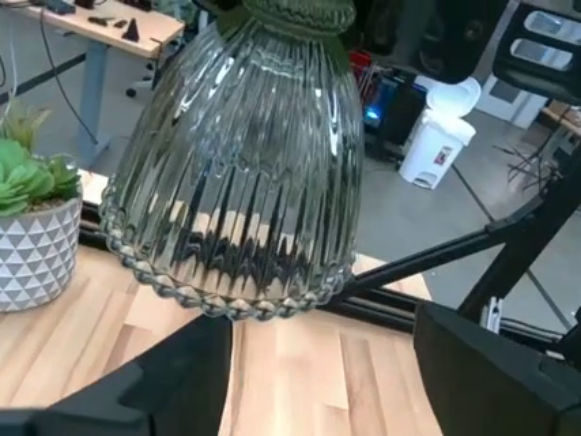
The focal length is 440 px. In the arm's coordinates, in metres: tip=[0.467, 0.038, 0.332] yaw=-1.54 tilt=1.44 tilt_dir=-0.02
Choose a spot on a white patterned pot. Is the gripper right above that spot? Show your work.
White patterned pot: pixel (3, 224)
Where the gripper would land: below the picture
Gap right in the picture ≈ -0.223 m
Gap up in the picture ≈ 0.275 m
Picture right, in the arm's axes = (cos(yaw), sin(yaw)) = (cos(-1.54), sin(-1.54)) = (0.031, -1.000)
Picture up, in the arm's axes = (-sin(yaw), cos(yaw)) = (1.000, 0.031)
Move = gap right × picture right + gap up × picture up = -0.223 × (0.031, -1.000) + 0.275 × (1.000, 0.031) = (0.268, 0.232) m
New position = tip + move = (0.467, 0.038) + (0.268, 0.232) = (0.735, 0.270) m
Length of the move = √(0.268² + 0.232²) = 0.354 m
Lined up (within 0.02 m)? 0.354 ≥ 0.02, so no
